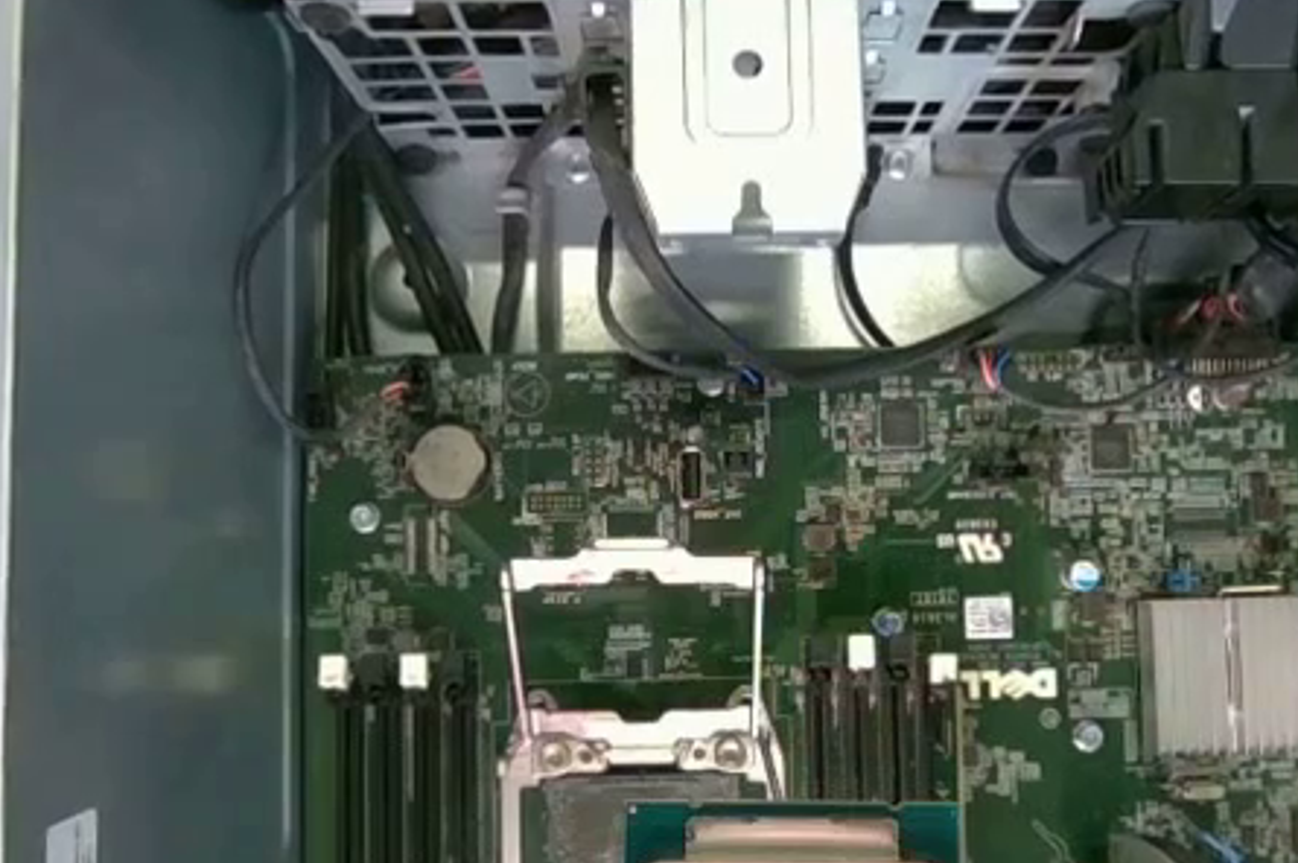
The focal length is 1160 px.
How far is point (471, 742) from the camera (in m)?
0.306
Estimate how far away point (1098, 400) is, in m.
0.320
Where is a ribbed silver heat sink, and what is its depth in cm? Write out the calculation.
Pixel: (1226, 677)
Edges: (1223, 595), (1232, 755)
Apparent size = sqrt((1232 - 1223)^2 + (755 - 595)^2) = 160 px
True size: about 4.2 cm
Depth = focal length * true size / apparent size = 1160 * 4.2 / 160 = 30.4 cm
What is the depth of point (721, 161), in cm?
23.9
